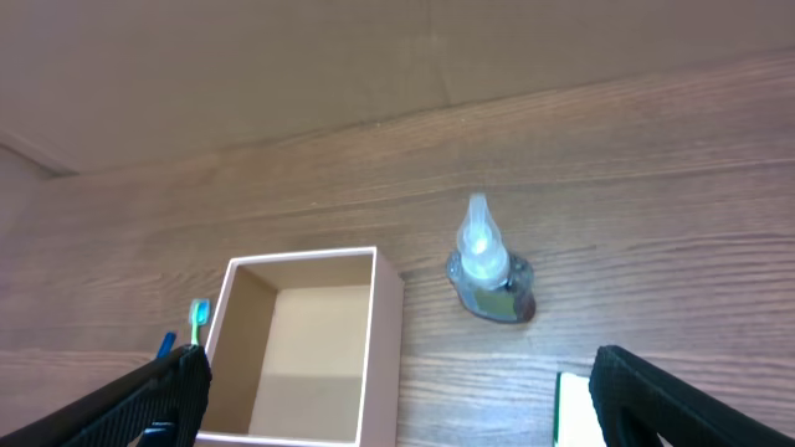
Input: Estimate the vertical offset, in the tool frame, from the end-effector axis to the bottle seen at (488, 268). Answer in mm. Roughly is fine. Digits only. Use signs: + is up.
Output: -111
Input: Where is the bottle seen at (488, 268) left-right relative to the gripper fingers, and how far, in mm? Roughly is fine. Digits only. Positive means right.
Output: 81
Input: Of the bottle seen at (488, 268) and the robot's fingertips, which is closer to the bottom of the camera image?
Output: the robot's fingertips
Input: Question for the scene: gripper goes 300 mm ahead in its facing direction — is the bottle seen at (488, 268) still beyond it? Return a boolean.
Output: false
